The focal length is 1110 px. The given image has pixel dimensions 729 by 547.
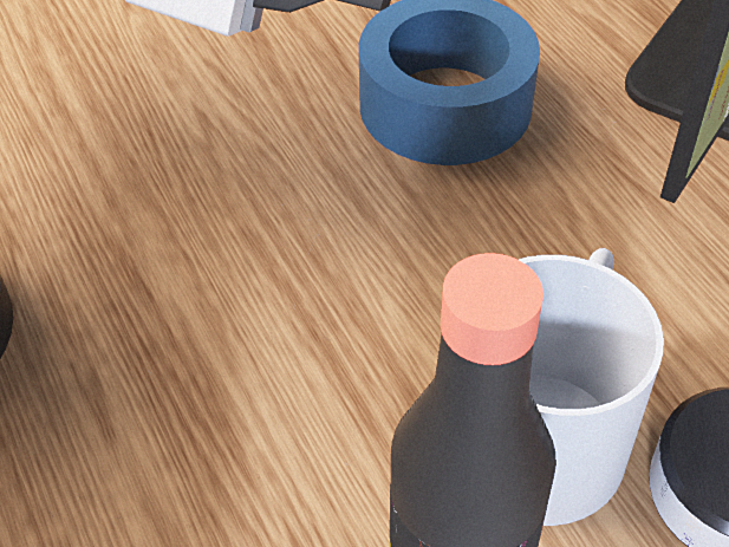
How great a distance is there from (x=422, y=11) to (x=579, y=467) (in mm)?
346

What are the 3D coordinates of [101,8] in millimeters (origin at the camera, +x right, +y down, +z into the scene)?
(-191, -192, 808)

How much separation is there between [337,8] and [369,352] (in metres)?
0.308

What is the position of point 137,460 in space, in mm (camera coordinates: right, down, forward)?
(-115, 95, 564)

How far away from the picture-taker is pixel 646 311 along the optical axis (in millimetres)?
500

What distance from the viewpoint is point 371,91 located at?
68.9 cm

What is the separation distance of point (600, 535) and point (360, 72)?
322 mm

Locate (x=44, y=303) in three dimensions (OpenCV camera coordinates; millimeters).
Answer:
(-182, 17, 631)

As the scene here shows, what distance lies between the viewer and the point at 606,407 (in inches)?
18.37

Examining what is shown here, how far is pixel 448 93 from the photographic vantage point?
67.0 centimetres

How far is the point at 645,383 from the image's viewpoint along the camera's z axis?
0.474 meters

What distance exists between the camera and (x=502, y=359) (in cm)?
33.6

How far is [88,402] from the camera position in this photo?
58.7 cm

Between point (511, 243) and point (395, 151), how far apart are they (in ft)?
0.336

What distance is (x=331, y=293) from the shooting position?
0.633 m

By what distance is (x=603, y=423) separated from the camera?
473 mm
